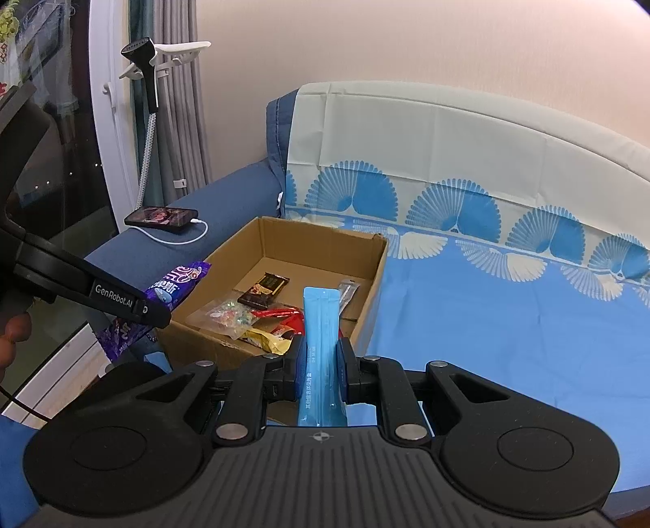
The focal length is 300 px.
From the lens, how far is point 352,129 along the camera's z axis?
0.78 m

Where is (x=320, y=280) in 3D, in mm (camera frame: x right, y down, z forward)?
(-5, 17, 623)

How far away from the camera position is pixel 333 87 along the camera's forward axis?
0.76 metres

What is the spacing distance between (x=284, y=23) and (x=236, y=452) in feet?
3.84

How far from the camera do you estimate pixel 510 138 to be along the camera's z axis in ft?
2.10

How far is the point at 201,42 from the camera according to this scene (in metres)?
0.65

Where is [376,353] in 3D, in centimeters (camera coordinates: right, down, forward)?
(9.2, 13.8, 50.0)

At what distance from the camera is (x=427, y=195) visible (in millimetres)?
781

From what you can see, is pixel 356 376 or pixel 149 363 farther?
pixel 149 363

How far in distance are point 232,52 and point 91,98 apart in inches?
23.71

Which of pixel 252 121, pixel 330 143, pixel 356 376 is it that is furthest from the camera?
pixel 252 121

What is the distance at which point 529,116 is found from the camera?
1.969ft

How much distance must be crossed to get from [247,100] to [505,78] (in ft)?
2.99

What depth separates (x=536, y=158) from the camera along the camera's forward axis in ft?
2.07

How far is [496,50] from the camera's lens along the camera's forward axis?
0.62 metres

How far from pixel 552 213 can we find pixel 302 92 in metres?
0.81

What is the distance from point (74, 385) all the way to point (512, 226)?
164.0 centimetres

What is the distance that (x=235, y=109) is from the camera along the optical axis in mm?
1042

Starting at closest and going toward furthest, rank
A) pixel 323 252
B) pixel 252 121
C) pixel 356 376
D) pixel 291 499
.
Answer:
pixel 291 499
pixel 356 376
pixel 323 252
pixel 252 121

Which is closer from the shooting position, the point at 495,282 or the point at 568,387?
the point at 568,387

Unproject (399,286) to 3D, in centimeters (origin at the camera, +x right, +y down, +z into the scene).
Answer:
(16.6, 3.1, 64.9)

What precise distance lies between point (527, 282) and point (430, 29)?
2.579 ft

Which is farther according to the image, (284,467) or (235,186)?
(235,186)
